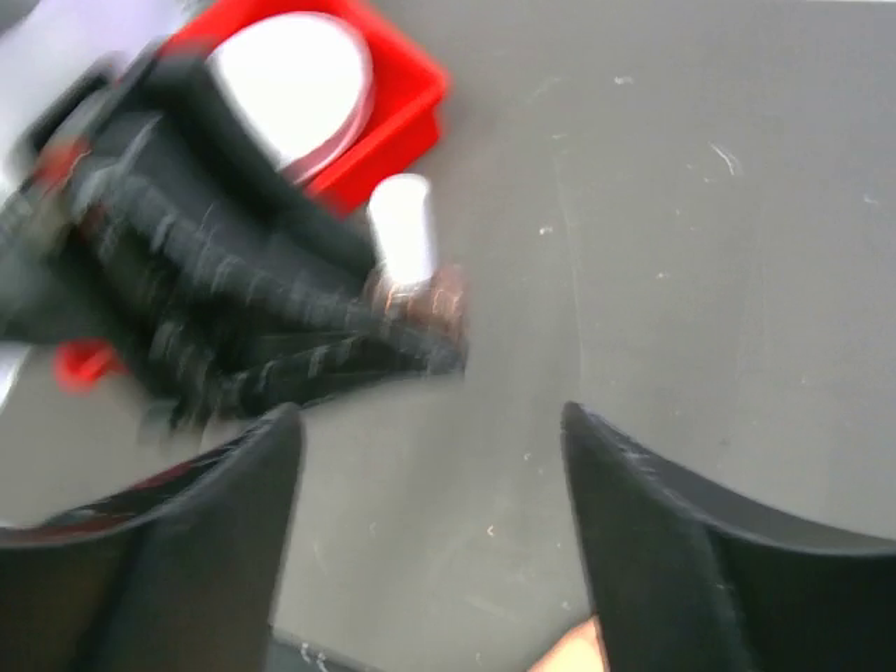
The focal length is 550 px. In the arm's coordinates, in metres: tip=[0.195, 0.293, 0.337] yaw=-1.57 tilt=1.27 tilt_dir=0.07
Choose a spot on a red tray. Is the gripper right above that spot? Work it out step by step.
Red tray: at (399, 133)
Where the gripper would land: (523, 513)
Error right in the picture ≈ -0.092 m
Error up in the picture ≈ 0.333 m
Picture right, in the arm's axes = (cos(yaw), sin(yaw)) = (cos(-1.57), sin(-1.57)) = (0.001, -1.000)
Picture up, in the arm's axes = (-sin(yaw), cos(yaw)) = (1.000, 0.001)
Move = error right * picture right + error up * picture up = -0.092 * (0.001, -1.000) + 0.333 * (1.000, 0.001) = (0.333, 0.092) m
Goal = tip + move = (0.195, 0.293) + (0.333, 0.092) = (0.528, 0.385) m
Length of the move = sqrt(0.333^2 + 0.092^2) = 0.345 m
Lined up (within 0.02 m)? 0.345 >= 0.02, so no
